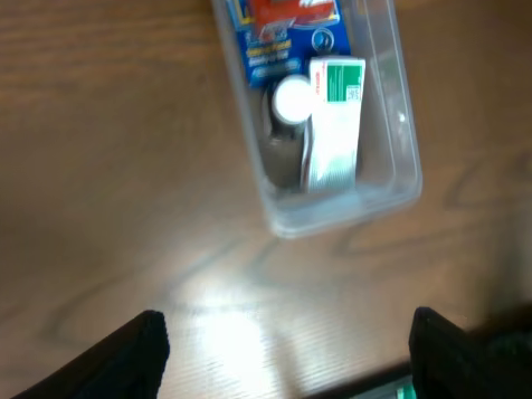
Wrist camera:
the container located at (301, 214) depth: 31.3 centimeters
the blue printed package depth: 32.8 centimeters
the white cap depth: 25.4 centimeters
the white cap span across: 2.9 centimeters
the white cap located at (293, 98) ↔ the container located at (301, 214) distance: 10.2 centimeters
